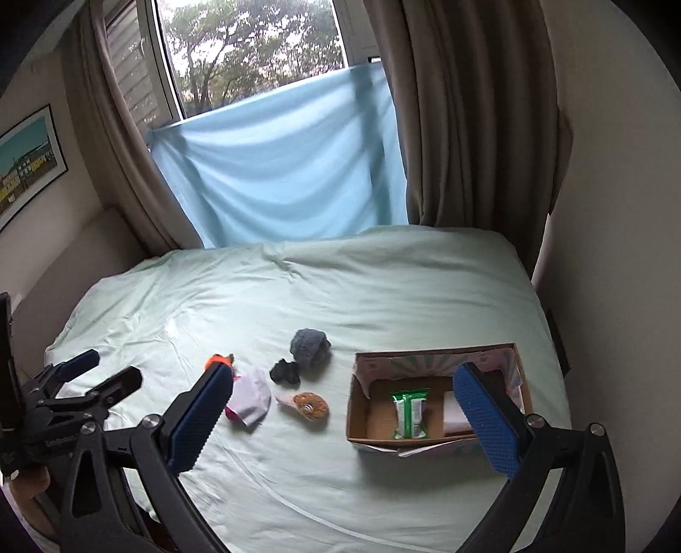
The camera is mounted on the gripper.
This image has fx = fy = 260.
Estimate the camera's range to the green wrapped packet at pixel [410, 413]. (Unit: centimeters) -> 42.7 cm
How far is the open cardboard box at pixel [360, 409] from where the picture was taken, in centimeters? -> 44.8 cm
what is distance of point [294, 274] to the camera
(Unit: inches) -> 33.9 in
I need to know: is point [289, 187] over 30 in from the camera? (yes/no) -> Yes
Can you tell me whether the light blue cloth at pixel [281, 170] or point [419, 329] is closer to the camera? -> Point [419, 329]
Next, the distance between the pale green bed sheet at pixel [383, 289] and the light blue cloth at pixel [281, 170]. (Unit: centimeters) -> 72.4 cm
